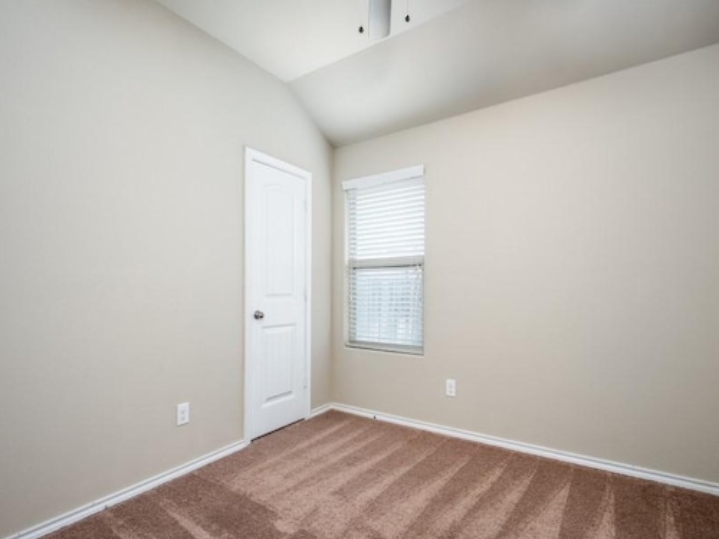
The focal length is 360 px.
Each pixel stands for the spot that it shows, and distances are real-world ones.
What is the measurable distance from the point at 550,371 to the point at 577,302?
487mm

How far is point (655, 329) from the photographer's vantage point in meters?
1.99

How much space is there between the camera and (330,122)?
10.8ft

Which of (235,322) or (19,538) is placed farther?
(235,322)

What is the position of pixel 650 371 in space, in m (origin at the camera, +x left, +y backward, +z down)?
(-1.70, -1.98, 0.60)

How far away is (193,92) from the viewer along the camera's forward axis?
7.99 ft

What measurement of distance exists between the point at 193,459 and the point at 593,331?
2639 mm

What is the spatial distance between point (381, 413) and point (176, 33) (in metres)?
3.02

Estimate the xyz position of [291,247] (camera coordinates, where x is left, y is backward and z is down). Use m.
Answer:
(0.55, -3.04, -0.16)

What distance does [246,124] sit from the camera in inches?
108

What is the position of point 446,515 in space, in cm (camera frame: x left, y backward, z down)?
(-44, -168, 123)

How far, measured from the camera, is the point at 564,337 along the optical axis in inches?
89.3

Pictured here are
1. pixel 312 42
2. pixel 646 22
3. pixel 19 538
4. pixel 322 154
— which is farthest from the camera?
pixel 322 154

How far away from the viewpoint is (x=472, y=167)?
8.99 ft

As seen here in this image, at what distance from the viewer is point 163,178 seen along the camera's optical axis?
7.37ft

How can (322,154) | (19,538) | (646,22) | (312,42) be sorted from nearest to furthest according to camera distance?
(19,538) → (646,22) → (312,42) → (322,154)

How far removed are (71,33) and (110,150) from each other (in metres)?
0.53

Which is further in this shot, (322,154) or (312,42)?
(322,154)

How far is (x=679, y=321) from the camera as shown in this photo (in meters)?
1.93

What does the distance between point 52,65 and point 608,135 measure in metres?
2.99

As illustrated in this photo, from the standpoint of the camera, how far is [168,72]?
2.32m

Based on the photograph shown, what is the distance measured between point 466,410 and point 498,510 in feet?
3.06

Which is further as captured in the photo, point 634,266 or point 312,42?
point 312,42
